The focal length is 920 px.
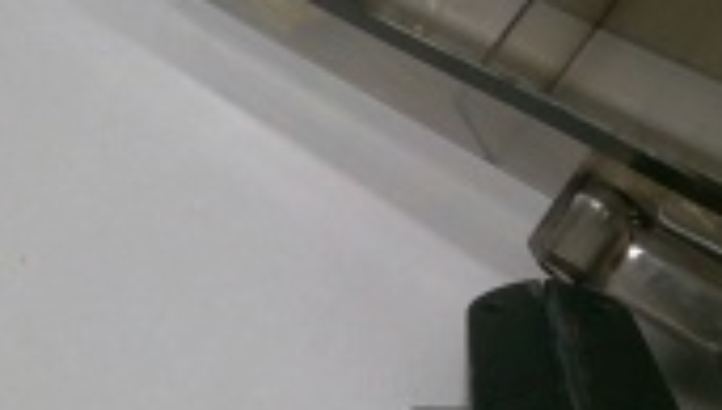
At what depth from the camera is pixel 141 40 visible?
0.173m

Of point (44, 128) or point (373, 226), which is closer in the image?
point (373, 226)

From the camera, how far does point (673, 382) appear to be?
0.090 metres

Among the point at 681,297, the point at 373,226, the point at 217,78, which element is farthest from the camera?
the point at 217,78

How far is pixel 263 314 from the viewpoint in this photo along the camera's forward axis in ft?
0.454

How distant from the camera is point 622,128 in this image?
126 mm

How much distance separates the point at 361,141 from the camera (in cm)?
14.3

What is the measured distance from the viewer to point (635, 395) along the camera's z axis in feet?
0.241

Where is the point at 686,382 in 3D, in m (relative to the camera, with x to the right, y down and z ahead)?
(0.033, 0.018, 0.089)

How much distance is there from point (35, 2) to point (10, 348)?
7.2 cm

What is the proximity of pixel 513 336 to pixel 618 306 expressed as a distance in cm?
1.2

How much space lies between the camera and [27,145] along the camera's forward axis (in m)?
0.174

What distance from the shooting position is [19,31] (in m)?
0.188

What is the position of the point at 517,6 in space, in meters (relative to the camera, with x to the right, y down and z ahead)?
(0.024, -0.030, 0.141)

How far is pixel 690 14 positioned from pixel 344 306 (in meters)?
0.064

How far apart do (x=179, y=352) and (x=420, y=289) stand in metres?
0.040

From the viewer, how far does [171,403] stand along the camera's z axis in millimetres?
139

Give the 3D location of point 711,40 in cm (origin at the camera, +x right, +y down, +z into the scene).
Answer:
(4.8, -2.3, 12.5)

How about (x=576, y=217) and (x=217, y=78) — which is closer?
(x=576, y=217)

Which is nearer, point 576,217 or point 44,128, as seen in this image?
point 576,217

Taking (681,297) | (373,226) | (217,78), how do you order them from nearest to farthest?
(681,297), (373,226), (217,78)

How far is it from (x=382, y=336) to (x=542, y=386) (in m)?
0.054
